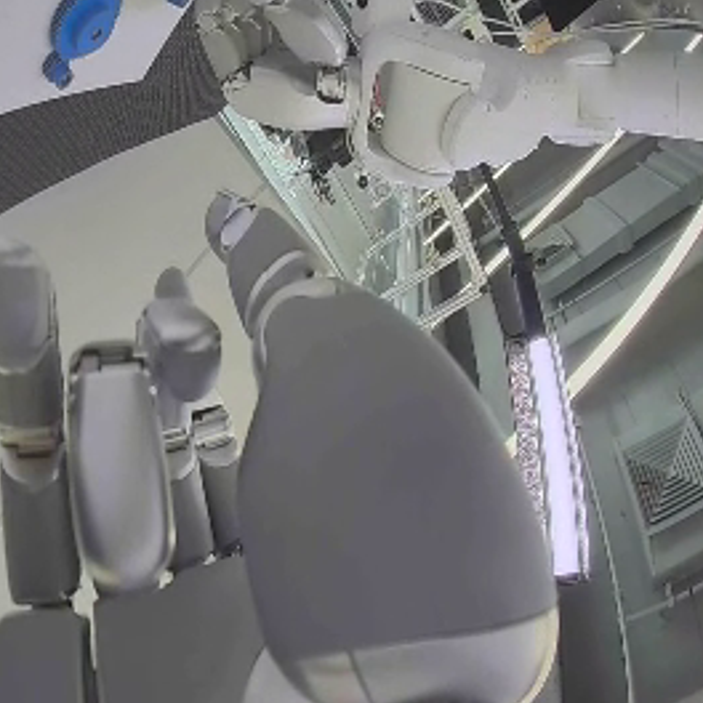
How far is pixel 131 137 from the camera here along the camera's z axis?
0.449 m

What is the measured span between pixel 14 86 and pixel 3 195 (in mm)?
148

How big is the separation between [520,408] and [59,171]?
2.651ft

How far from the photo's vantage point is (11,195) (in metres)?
0.265

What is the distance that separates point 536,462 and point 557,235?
388.2cm

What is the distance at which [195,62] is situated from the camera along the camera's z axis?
1.405ft

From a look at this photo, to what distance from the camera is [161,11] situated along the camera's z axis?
0.857 feet

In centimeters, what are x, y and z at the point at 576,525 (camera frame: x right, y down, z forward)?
(39.2, 23.3, 54.1)

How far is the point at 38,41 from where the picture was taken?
6.07 inches

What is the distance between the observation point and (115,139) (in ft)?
1.345

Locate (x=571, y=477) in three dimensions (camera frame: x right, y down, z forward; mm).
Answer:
(393, 175, 574)

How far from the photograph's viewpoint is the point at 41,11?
0.137 meters

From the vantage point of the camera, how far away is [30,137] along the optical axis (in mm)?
230

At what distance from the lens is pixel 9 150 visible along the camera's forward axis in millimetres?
211

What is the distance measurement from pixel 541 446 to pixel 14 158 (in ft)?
2.740

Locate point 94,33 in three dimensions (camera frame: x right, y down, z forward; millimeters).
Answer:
(-185, -198, 184)
